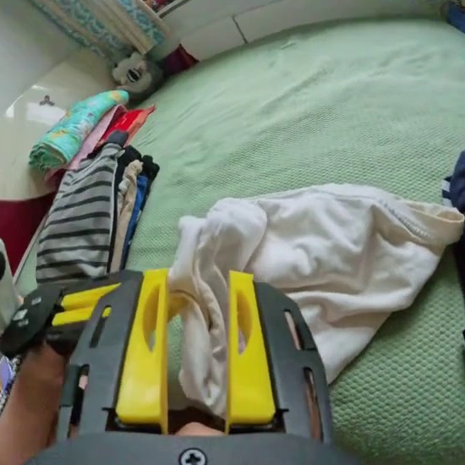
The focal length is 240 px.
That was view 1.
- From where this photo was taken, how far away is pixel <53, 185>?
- approx. 99.0 centimetres
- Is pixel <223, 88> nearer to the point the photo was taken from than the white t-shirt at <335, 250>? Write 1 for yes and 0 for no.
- 0
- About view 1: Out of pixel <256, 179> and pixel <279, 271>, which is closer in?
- pixel <279, 271>
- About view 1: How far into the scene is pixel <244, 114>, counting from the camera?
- approx. 62.7 centimetres
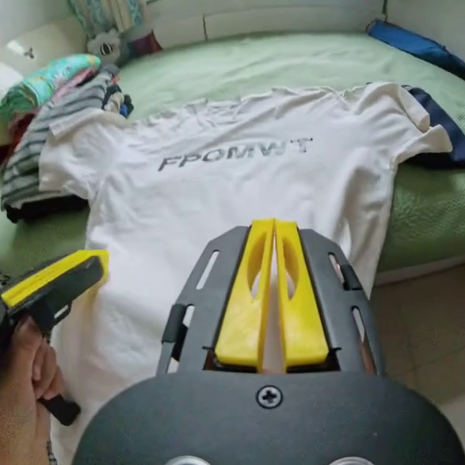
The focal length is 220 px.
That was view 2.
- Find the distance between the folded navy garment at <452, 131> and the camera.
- approx. 28.7 centimetres
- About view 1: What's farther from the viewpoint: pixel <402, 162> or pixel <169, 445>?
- pixel <402, 162>
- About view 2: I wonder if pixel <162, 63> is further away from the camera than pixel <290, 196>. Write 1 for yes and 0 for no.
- 1
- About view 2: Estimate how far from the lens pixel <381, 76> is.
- approx. 48.8 centimetres
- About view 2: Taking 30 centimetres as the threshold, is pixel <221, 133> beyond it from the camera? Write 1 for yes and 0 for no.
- 1
